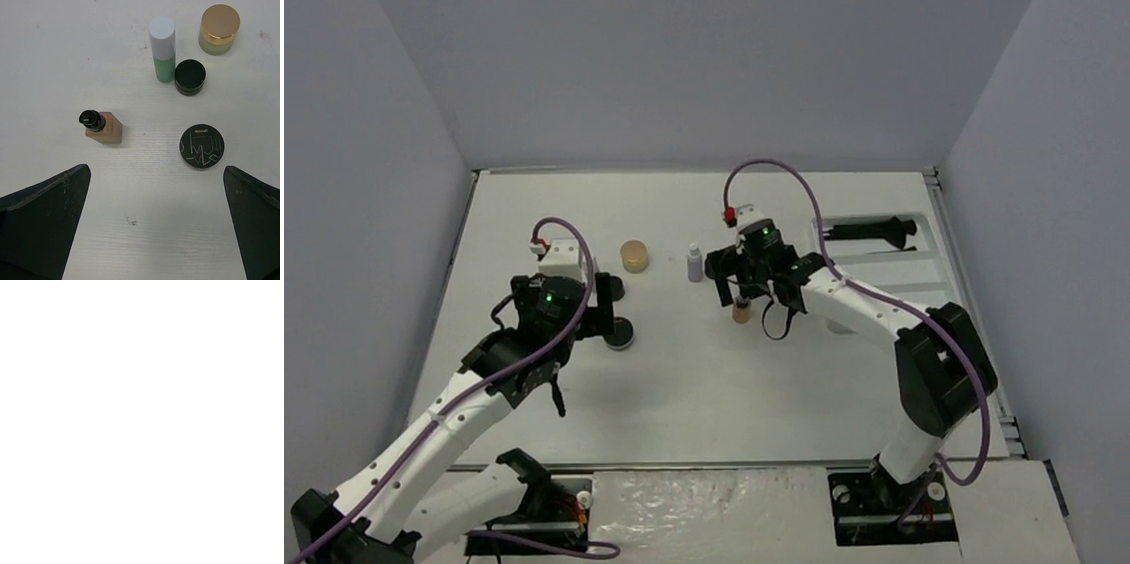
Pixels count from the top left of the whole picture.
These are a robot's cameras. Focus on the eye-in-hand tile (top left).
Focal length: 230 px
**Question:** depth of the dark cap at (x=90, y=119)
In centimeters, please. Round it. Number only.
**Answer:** 25

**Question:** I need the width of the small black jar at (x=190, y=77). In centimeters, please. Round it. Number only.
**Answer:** 4

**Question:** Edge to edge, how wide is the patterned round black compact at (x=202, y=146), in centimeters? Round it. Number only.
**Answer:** 6

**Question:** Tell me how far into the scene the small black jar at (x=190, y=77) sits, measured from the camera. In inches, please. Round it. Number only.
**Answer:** 13

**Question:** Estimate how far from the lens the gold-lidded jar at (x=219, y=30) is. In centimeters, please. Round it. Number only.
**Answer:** 32

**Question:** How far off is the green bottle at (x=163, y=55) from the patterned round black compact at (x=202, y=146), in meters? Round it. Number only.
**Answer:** 0.13

